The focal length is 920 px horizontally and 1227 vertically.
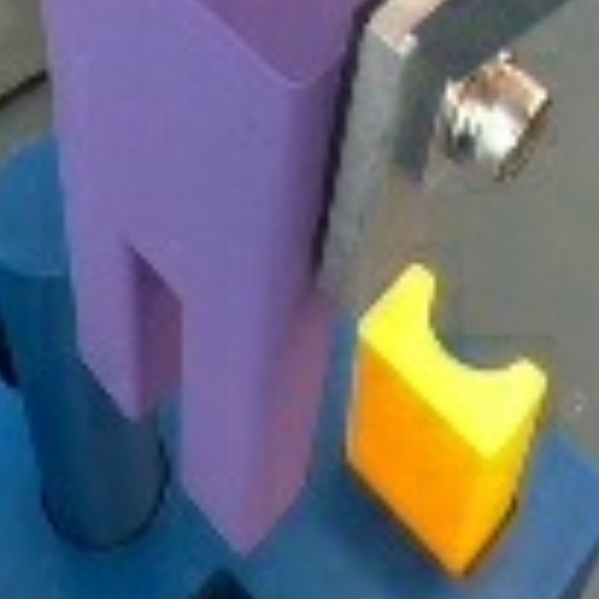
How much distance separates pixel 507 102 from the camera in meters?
0.113

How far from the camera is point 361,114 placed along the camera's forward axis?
0.118 m

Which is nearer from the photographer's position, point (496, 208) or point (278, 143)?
point (278, 143)

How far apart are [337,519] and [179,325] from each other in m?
0.121

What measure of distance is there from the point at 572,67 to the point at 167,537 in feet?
1.014

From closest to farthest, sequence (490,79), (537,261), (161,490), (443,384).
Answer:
(490,79) → (443,384) → (161,490) → (537,261)

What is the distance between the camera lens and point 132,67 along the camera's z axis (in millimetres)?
137

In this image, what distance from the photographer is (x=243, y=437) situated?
6.56 inches

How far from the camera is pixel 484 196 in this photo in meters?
0.450

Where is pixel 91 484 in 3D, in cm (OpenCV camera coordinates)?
(-6.3, 4.2, 27.1)

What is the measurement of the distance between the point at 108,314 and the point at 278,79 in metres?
0.085

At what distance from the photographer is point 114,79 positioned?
0.465ft

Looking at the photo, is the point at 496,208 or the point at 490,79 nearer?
the point at 490,79

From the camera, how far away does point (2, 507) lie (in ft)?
0.975

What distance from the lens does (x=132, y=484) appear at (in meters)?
0.281

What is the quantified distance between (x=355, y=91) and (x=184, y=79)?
0.026 metres

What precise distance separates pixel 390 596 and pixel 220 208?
0.584 feet

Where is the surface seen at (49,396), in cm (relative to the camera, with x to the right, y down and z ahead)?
(-6.9, 2.0, 24.6)

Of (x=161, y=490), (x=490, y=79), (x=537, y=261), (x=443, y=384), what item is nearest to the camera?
(x=490, y=79)

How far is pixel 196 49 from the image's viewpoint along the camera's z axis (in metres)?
0.123

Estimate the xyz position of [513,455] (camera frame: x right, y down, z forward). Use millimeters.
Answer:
(60, 33, 276)

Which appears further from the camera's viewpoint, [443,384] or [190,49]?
[443,384]
